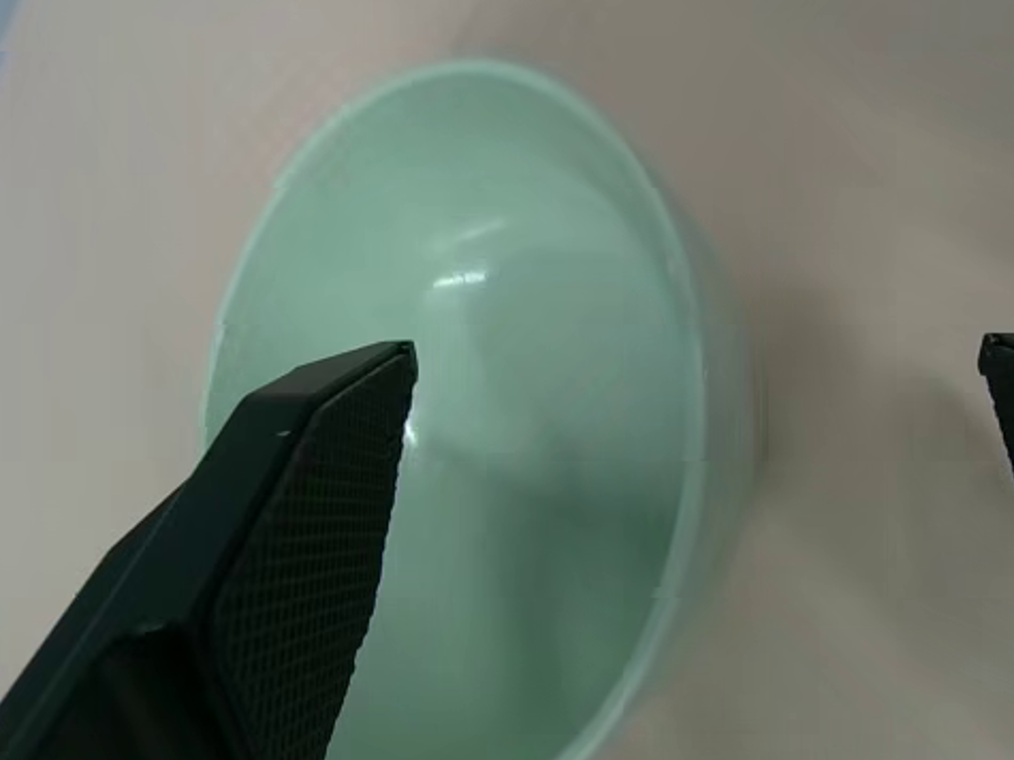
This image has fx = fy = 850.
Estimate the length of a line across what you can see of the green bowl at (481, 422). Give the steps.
Actual size: about 12.2 cm
Edge pixels: (370, 94), (593, 751)
Size in the image = sqrt((593 - 370)^2 + (751 - 94)^2) = 694 px
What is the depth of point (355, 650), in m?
0.08
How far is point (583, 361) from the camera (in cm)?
17.0
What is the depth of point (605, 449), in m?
0.16
